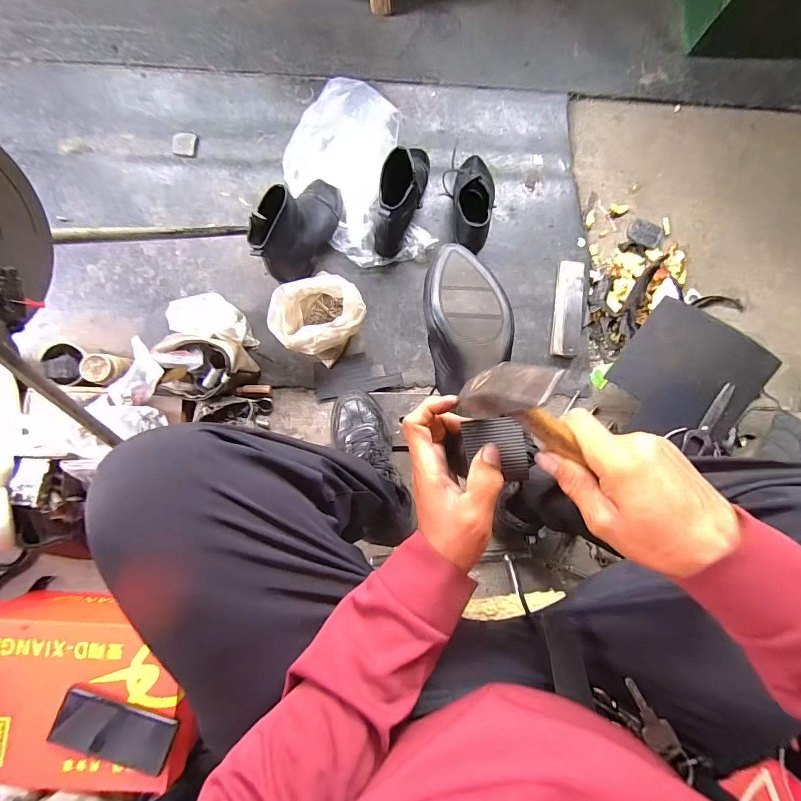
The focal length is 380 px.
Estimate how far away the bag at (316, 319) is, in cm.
69.0
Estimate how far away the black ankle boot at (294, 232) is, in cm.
67.8
